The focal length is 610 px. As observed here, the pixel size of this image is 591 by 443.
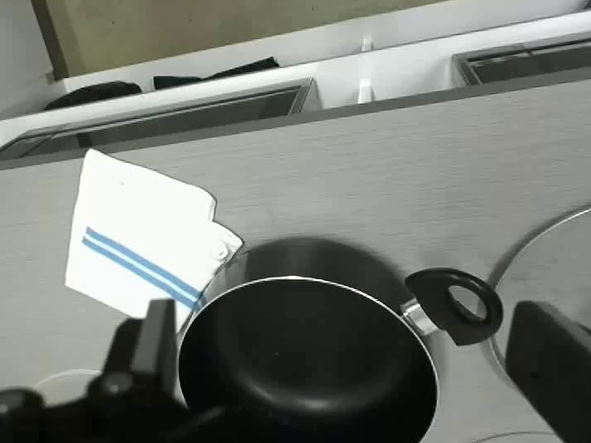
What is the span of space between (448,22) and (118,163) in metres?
0.89

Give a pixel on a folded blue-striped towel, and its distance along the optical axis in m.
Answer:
[142,215], 0.642 m

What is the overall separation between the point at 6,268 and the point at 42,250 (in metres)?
0.06

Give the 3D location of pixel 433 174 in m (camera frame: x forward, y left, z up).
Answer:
(0.583, -0.125, 0.042)

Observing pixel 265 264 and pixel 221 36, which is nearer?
pixel 265 264

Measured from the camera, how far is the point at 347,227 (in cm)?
61.7

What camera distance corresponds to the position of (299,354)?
68.5 cm

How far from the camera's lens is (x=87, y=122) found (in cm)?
107.8

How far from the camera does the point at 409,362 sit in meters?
0.66

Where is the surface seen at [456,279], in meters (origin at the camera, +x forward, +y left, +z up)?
(0.495, -0.125, -0.046)

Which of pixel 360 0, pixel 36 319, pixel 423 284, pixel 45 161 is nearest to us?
pixel 423 284

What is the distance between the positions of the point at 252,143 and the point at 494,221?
23.9 cm

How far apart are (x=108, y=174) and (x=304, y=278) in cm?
24.6

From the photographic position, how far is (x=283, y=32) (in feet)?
4.89

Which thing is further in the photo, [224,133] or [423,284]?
[224,133]

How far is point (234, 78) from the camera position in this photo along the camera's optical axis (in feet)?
3.39

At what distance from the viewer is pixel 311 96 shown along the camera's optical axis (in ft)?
3.16

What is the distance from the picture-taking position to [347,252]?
60.4 centimetres
